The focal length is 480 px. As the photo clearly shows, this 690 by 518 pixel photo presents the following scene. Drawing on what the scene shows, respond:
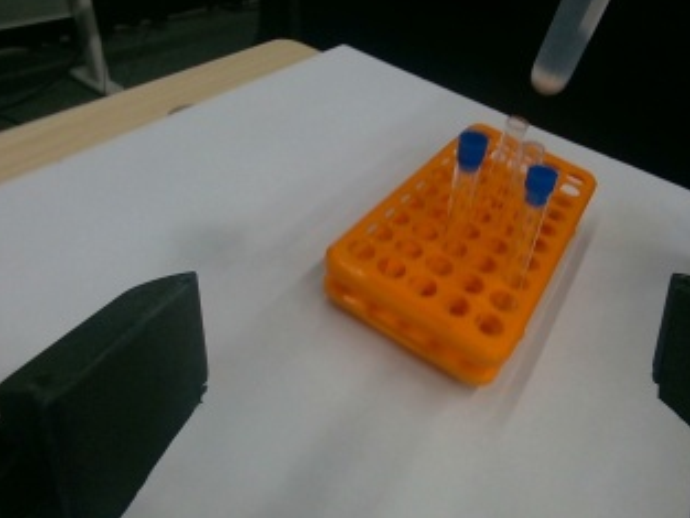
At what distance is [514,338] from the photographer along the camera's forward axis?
0.265 meters

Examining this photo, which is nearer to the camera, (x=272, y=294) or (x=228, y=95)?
(x=272, y=294)

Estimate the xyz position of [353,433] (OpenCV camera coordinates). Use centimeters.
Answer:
(0.5, 9.7, 26.6)

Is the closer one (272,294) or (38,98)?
(272,294)

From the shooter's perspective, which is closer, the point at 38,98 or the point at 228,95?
the point at 228,95

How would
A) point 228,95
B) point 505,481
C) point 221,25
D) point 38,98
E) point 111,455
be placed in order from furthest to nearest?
point 221,25 > point 38,98 > point 228,95 > point 505,481 > point 111,455

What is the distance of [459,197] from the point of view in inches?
10.82

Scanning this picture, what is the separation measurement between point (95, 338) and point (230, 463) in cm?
20.5

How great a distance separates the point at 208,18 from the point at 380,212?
2337 millimetres

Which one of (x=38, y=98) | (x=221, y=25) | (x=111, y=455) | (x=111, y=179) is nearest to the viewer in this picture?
(x=111, y=455)

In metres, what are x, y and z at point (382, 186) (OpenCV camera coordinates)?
(0.035, -0.066, 0.431)

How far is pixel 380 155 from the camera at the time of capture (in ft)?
1.533

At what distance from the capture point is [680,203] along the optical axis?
0.474m

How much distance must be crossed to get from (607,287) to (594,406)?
0.393 ft

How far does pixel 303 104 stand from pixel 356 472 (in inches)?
15.30

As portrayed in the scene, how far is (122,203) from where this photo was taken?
37.4 centimetres

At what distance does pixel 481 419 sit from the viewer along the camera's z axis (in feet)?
0.917

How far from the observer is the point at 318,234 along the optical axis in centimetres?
37.6

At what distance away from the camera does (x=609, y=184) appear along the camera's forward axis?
485mm

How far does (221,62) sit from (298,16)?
0.901 meters

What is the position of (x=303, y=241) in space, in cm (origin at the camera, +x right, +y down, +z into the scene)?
(-3.1, -1.3, 36.9)

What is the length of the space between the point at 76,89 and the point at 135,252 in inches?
65.87

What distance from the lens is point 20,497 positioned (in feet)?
0.185
